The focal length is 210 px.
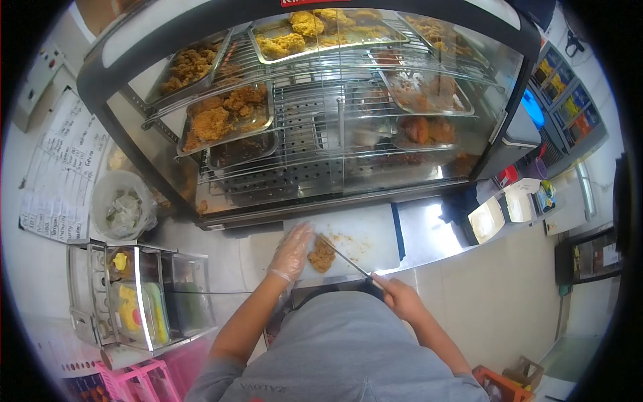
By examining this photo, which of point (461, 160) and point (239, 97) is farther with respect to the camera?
point (461, 160)

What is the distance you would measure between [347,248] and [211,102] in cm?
56.4

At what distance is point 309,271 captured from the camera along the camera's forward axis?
0.589m

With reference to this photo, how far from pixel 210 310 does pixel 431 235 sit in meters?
0.994

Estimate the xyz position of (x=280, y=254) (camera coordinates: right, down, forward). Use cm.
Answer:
(-8.9, 12.7, 50.9)

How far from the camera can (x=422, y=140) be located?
50.8 centimetres

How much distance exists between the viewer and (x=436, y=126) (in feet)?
1.638

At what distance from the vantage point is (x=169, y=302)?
1.967ft

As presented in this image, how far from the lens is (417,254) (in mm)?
610

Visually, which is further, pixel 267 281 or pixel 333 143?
pixel 333 143

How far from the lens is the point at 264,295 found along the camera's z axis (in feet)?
1.408

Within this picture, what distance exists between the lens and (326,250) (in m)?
0.600

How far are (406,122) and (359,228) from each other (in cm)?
35.9

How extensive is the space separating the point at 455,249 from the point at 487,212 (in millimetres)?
198

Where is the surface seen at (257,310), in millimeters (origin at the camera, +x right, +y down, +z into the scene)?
(-124, 230, 394)

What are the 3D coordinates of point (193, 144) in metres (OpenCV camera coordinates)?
(-0.295, -0.146, 0.424)

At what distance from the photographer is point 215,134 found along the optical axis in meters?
0.414

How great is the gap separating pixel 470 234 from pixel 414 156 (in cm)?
34.8

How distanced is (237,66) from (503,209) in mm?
992

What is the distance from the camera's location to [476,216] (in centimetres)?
59.1

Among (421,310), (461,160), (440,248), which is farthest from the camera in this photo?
(440,248)

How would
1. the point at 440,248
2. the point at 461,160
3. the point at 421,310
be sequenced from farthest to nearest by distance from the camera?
the point at 440,248
the point at 461,160
the point at 421,310
